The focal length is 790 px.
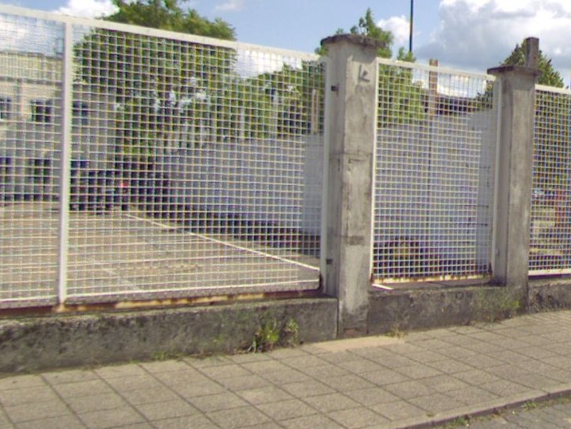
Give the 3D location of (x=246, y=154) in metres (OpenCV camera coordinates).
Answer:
(-0.27, -0.44, 6.16)

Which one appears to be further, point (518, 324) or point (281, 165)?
point (518, 324)

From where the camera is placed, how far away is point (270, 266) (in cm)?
637

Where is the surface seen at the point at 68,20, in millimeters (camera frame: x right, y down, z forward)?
(-1387, -1244, 5667)

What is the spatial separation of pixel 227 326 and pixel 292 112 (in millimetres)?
1692

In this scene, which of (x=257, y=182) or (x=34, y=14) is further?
(x=257, y=182)

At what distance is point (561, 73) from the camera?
3421 centimetres

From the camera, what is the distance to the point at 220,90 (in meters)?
6.20

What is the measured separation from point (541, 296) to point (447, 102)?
218 cm

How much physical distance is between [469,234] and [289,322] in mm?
2043

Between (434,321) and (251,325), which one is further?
(434,321)

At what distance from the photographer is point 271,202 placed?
634 cm

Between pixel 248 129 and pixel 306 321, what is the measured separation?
1.53 metres

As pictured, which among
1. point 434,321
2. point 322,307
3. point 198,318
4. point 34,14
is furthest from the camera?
point 434,321

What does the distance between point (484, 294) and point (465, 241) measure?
516 mm

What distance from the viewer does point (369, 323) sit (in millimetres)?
6694

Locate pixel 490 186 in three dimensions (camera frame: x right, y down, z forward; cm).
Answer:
(198, -26, 747)

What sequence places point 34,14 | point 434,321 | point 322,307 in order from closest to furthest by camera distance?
point 34,14
point 322,307
point 434,321

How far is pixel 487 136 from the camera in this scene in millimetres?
7367

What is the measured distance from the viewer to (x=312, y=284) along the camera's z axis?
21.7 feet

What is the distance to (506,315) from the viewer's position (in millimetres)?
7449

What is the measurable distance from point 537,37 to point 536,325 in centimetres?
593

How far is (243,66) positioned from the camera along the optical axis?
20.2 feet
